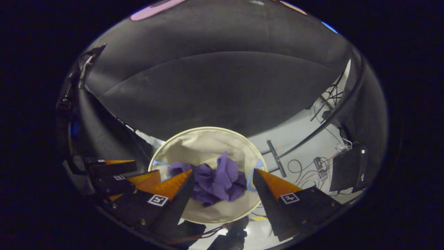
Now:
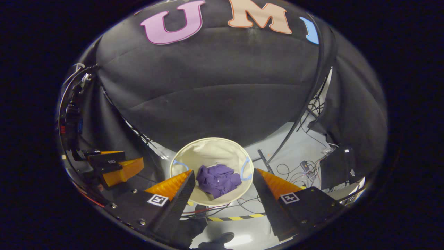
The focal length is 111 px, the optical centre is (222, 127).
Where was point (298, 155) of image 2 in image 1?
[312, 150]
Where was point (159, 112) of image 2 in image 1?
[138, 94]
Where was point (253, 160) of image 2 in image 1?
[262, 153]
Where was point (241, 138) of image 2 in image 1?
[249, 124]
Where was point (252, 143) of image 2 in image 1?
[261, 132]
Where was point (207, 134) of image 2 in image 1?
[204, 121]
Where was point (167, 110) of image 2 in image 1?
[147, 90]
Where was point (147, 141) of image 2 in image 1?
[134, 130]
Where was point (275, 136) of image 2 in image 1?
[288, 125]
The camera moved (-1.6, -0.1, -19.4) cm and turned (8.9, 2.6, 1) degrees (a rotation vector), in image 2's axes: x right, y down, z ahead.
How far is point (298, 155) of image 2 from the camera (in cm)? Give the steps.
Match in image 1: (312, 150)
Lens distortion: too large to triangulate
Depth by eye ≈ 89.3 cm
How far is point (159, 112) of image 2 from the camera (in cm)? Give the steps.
Match in image 1: (138, 94)
Lens distortion: too large to triangulate
Depth by eye ≈ 54.6 cm
